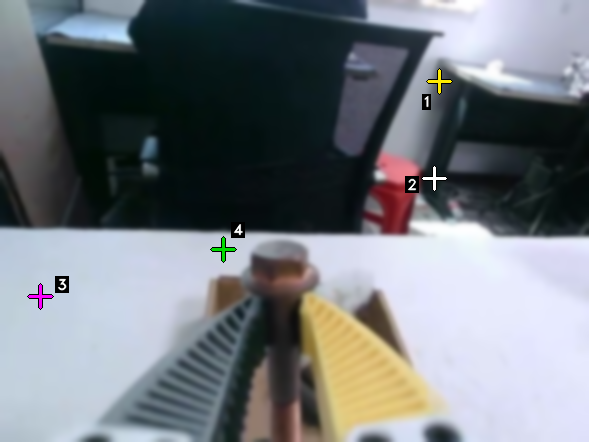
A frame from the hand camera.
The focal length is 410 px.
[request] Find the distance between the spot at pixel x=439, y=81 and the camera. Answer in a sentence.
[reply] Measured from the camera, the spot at pixel x=439, y=81 is 6.9 feet away.
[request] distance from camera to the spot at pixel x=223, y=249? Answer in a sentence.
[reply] The z-distance from the camera to the spot at pixel x=223, y=249 is 1.6 feet.
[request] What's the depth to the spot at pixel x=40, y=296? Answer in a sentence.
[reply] The camera is separated from the spot at pixel x=40, y=296 by 1.3 feet.
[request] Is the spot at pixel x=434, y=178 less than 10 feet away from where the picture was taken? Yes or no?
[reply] Yes
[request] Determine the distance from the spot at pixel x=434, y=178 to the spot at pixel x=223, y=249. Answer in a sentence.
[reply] Taking depth into account, the spot at pixel x=434, y=178 and the spot at pixel x=223, y=249 are 6.2 feet apart.
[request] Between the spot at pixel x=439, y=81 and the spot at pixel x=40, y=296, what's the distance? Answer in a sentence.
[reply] The real-world distance between the spot at pixel x=439, y=81 and the spot at pixel x=40, y=296 is approximately 6.9 feet.
